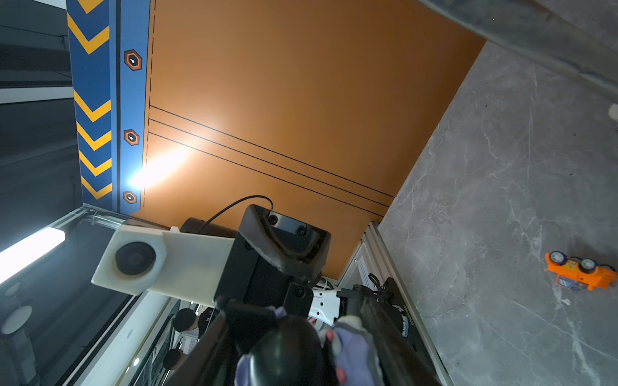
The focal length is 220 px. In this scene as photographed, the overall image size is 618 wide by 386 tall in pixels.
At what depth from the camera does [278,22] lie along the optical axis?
51.7 centimetres

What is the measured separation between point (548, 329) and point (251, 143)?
640 mm

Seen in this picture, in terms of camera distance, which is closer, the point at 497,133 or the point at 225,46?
the point at 497,133

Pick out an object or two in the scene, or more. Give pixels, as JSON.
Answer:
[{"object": "orange car", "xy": [582, 272]}]

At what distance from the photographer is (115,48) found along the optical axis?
54.4 cm

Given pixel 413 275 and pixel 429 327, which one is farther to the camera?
pixel 413 275

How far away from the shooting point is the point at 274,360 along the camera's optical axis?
0.07 metres

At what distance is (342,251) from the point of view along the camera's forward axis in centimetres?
78.5

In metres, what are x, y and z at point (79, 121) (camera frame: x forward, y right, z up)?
(0.620, -0.637, 0.175)

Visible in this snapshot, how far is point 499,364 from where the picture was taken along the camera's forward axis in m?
0.29

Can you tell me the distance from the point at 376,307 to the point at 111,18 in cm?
77.7

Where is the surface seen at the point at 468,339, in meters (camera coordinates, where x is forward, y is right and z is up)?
(0.333, 0.257, -0.221)

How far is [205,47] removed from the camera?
0.54 meters

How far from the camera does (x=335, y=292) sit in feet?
1.46

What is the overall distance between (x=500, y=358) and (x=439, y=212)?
0.24m

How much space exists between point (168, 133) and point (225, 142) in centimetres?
16.4

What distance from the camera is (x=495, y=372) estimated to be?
0.29 meters

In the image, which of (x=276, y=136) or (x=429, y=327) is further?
(x=276, y=136)
